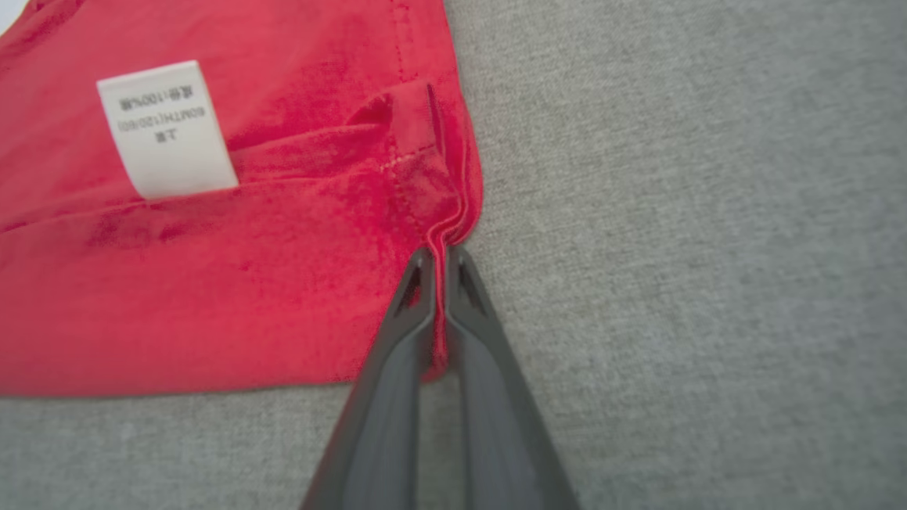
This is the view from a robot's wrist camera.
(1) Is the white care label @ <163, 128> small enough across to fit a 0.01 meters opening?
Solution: no
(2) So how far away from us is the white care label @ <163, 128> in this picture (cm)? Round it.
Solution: roughly 10 centimeters
